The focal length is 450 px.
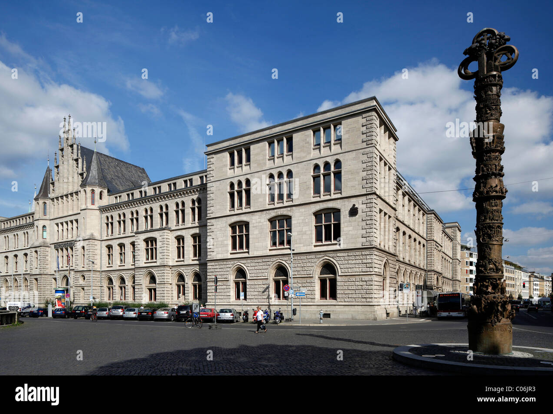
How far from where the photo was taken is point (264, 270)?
1649 inches

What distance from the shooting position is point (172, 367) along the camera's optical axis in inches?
489

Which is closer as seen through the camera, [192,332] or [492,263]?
[492,263]

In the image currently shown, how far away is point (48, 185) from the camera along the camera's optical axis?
246 ft

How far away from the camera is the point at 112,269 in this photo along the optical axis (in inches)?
2420

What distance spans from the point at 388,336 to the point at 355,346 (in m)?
4.75

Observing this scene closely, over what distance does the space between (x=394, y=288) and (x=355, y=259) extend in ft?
28.8

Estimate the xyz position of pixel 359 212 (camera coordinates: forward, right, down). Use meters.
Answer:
(36.64, 6.77, 0.47)

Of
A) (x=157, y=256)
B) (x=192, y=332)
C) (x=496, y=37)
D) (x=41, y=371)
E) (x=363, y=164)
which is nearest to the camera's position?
(x=41, y=371)

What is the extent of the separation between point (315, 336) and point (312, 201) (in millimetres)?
18821

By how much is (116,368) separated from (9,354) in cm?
621

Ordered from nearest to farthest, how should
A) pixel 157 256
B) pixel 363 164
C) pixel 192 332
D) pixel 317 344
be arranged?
pixel 317 344 < pixel 192 332 < pixel 363 164 < pixel 157 256

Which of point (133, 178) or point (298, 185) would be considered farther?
point (133, 178)

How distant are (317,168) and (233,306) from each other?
52.8 feet

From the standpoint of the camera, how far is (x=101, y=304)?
190ft

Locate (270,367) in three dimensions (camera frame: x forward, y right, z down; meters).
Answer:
(12.20, -0.15, 4.34)

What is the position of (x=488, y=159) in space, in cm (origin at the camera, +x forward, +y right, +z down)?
(1373, 644, -146)

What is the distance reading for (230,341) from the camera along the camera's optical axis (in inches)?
779

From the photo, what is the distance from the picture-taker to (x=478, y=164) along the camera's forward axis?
14.0m

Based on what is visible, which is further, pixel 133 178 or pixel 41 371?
pixel 133 178

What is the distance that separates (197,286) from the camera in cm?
5154
